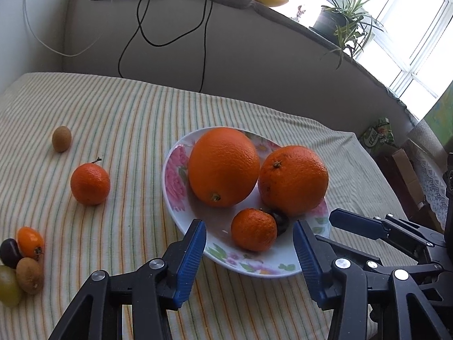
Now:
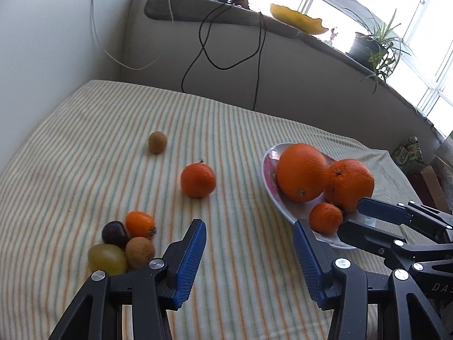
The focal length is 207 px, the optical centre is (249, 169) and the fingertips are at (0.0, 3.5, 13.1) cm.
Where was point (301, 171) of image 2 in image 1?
[212, 167]
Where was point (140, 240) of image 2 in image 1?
[25, 262]
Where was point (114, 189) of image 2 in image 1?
[15, 199]
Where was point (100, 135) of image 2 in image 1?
[15, 136]
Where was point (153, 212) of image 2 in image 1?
[45, 225]
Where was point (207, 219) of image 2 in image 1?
[98, 233]
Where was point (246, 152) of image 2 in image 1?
[163, 142]
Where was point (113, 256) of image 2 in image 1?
[8, 279]
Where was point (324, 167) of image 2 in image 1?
[248, 161]
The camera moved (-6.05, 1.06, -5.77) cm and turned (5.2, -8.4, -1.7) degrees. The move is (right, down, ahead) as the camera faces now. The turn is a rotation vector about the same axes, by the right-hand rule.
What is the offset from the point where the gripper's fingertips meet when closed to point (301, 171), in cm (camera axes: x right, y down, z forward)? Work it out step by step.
Match in image 1: (212, 167)
Lens distortion: small
Corrected for the turn = (212, 167) rotated by (-5.2, 8.4, 1.7) degrees = (242, 185)
Shift in x = 242 - 301 = -59 px
Pixels from centre = 242 - 249 = -7 px
Depth = (focal length × move right - pixels from centre × move ahead) / shift = (207 × (-6.05) - (-7) × (-5.77)) / (-59) = (-1252.35 - 40.39) / (-59) = -1292.74 / (-59) = 21.9 cm
Right of the camera = (x - centre x) × depth / focal length = (301 - 249) × 21.9 / 207 = 5.5 cm
Down from the camera = (y - centre y) × depth / focal length = (171 - 169) × 21.9 / 207 = 0.2 cm
From the fingertips = (right, down, depth) - fingertips = (5.5, 0.2, 21.9) - (0.0, 3.5, 13.1) = (5.5, -3.3, 8.8) cm
Is that point where the fingertips would close? no
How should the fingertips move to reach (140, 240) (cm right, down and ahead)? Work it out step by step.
Match in image 1: (25, 262)
Lens distortion: too large to triangulate
Estimated depth ≈ 13.6 cm
Right of the camera ≈ -8.3 cm
Down from the camera ≈ 5.4 cm
From the fingertips = (right, down, depth) - fingertips = (-8.3, 5.4, 13.6) - (0.0, 3.5, 13.1) = (-8.3, 1.9, 0.5) cm
Is that point where the fingertips would close? no
